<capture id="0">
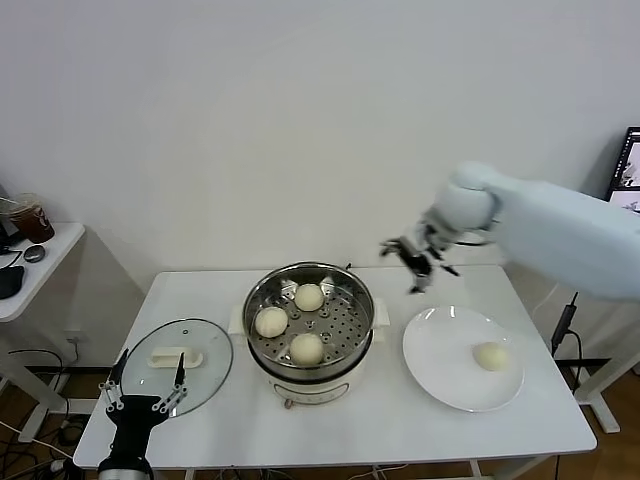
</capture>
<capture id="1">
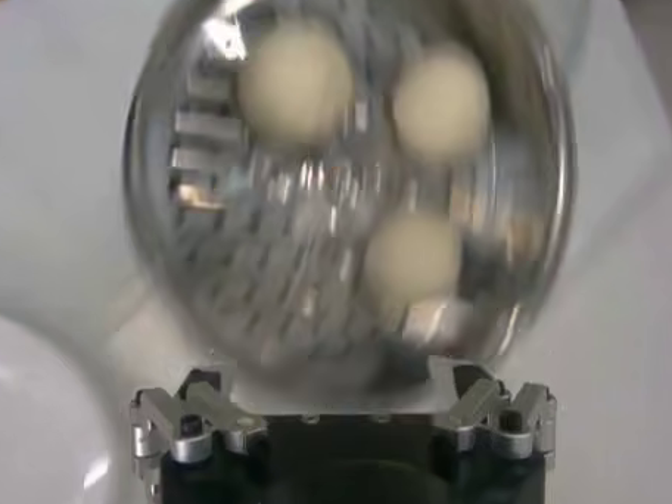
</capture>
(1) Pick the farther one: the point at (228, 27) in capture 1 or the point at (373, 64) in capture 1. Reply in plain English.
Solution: Of the point at (228, 27) in capture 1 and the point at (373, 64) in capture 1, the camera is farther from the point at (373, 64) in capture 1.
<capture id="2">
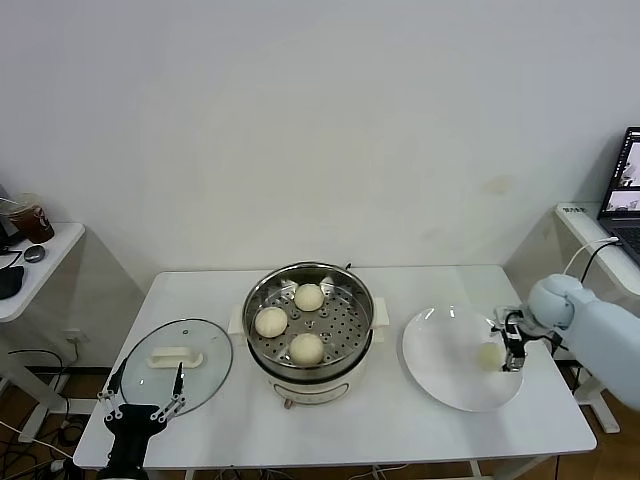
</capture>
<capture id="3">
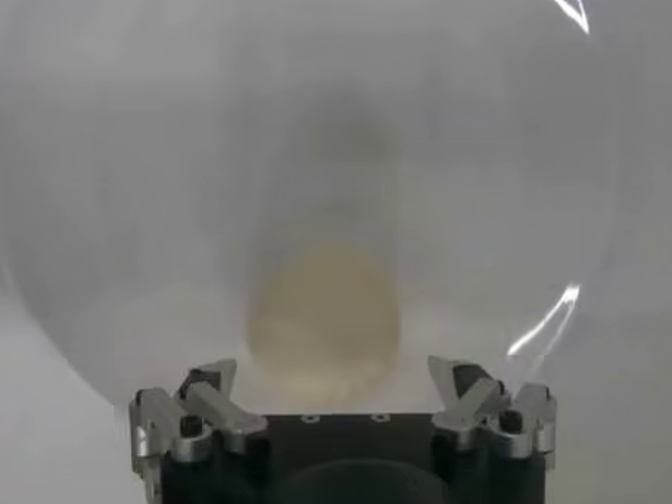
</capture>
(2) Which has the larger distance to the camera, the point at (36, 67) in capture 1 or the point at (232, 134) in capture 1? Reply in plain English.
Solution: Ranking the point at (36, 67) in capture 1 and the point at (232, 134) in capture 1 by depth, the farther comes out as the point at (36, 67) in capture 1.
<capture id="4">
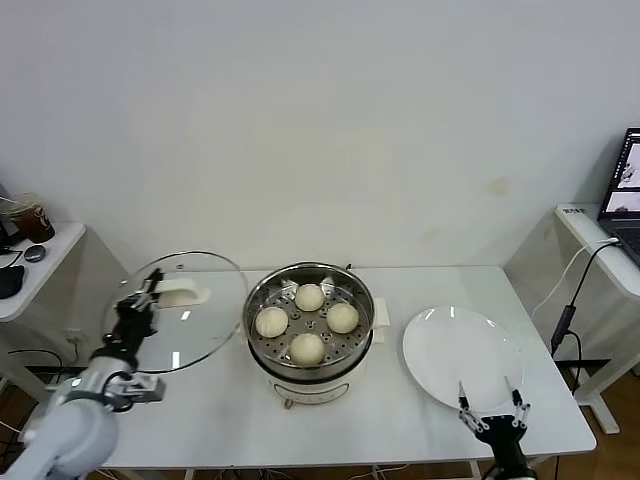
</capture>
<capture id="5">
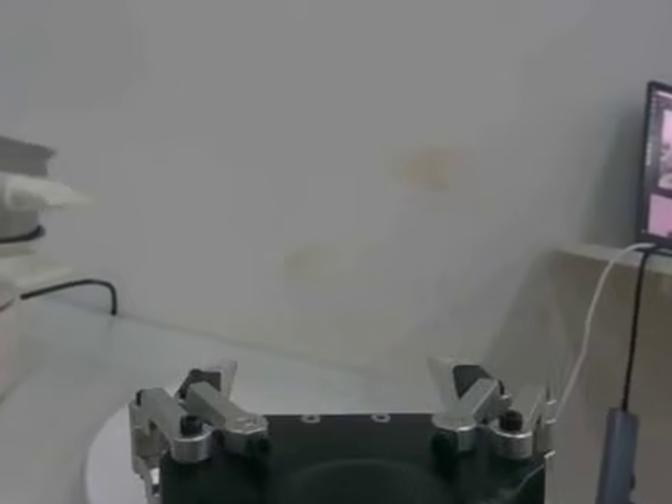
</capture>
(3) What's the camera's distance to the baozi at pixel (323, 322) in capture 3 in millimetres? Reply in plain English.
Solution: The range from the camera to the baozi at pixel (323, 322) in capture 3 is 256 mm.
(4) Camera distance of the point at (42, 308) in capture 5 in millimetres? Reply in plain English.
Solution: From the lens, the point at (42, 308) in capture 5 is about 650 mm away.
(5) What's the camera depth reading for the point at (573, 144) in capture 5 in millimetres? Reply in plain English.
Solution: The z-distance from the camera to the point at (573, 144) in capture 5 is 734 mm.
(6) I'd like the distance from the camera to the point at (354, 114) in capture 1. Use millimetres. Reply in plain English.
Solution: Seen from the camera, the point at (354, 114) in capture 1 lies at a depth of 357 mm.
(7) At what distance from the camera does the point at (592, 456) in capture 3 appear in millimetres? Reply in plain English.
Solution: The range from the camera to the point at (592, 456) in capture 3 is 309 mm.
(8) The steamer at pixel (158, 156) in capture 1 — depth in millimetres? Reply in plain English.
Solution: The steamer at pixel (158, 156) in capture 1 sits 292 mm from the camera.
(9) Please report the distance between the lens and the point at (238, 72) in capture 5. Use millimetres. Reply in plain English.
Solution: In camera coordinates, the point at (238, 72) in capture 5 has a depth of 681 mm.
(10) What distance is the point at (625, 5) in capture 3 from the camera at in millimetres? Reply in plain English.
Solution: Looking through the camera, the point at (625, 5) in capture 3 is about 293 mm away.
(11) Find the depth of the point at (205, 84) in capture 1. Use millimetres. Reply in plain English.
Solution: The depth at the point at (205, 84) in capture 1 is 307 mm.
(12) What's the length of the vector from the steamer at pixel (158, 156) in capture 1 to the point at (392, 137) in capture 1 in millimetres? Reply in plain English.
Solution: From the steamer at pixel (158, 156) in capture 1 to the point at (392, 137) in capture 1 it is 174 mm.
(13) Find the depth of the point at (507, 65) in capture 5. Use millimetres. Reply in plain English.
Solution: In camera coordinates, the point at (507, 65) in capture 5 has a depth of 711 mm.
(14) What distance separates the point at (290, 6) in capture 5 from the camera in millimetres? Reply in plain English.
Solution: The estimated depth of the point at (290, 6) in capture 5 from the camera is 676 mm.
